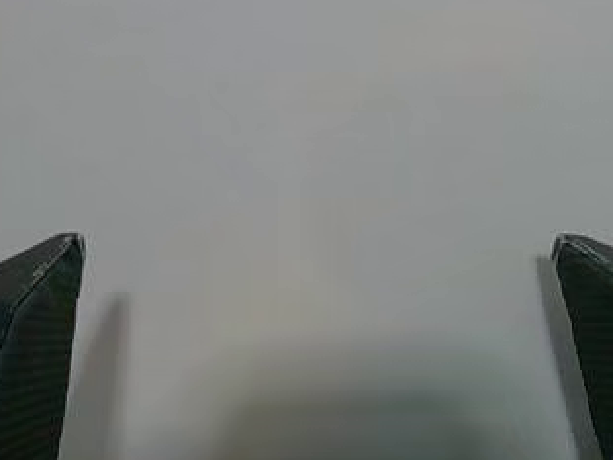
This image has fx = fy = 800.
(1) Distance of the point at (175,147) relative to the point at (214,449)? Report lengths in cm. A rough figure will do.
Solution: roughly 6 centimetres
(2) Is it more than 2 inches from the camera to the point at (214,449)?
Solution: yes
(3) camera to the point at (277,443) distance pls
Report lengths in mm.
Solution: roughly 124 millimetres
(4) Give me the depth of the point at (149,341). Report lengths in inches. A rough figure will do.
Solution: roughly 5 inches
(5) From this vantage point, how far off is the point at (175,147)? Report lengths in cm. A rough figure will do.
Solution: roughly 15 centimetres
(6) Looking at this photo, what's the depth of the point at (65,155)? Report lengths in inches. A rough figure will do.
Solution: roughly 6 inches
